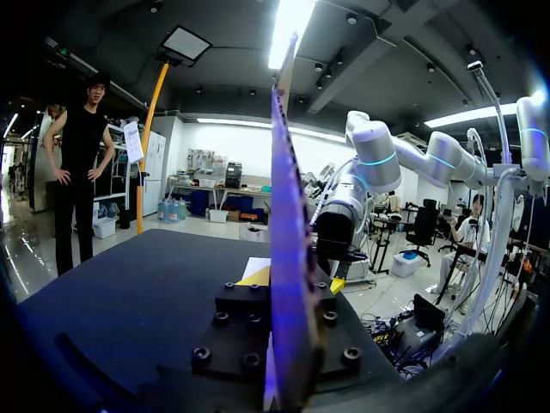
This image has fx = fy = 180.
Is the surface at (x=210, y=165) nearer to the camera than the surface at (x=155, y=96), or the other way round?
surface at (x=155, y=96)
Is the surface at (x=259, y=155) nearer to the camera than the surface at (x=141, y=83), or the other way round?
surface at (x=141, y=83)
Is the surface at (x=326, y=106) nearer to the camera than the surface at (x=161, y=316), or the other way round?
surface at (x=161, y=316)
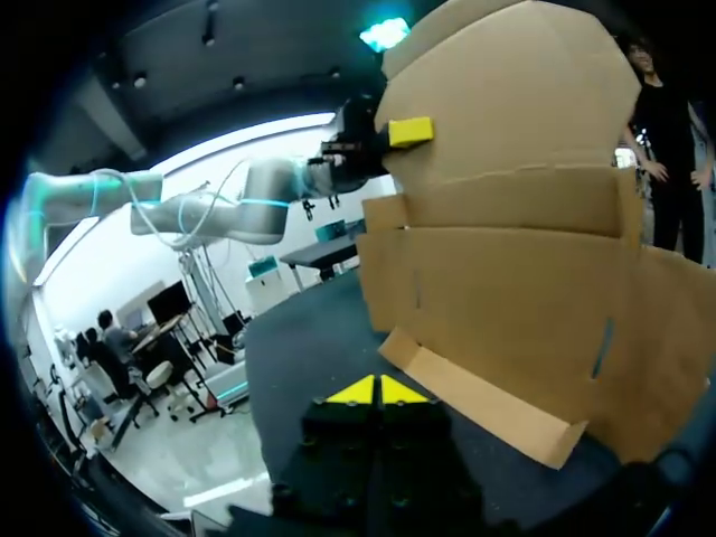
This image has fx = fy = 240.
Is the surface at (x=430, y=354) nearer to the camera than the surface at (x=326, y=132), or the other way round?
surface at (x=430, y=354)
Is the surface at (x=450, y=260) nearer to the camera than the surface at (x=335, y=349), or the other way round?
surface at (x=450, y=260)
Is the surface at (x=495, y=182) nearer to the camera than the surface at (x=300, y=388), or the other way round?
surface at (x=495, y=182)
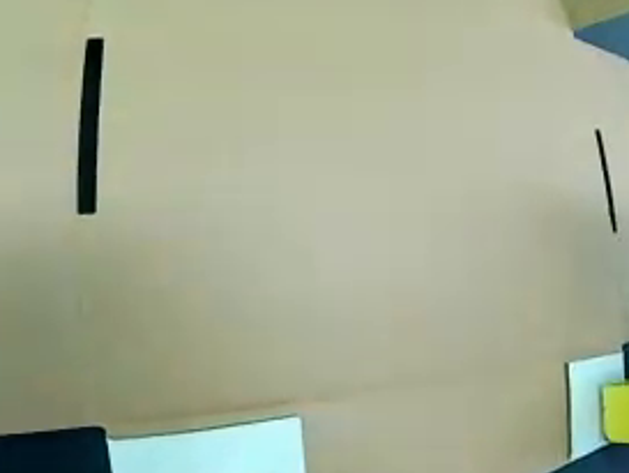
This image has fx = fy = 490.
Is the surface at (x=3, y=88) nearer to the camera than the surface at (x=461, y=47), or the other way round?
surface at (x=3, y=88)
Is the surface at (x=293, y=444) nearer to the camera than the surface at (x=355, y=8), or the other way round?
surface at (x=293, y=444)
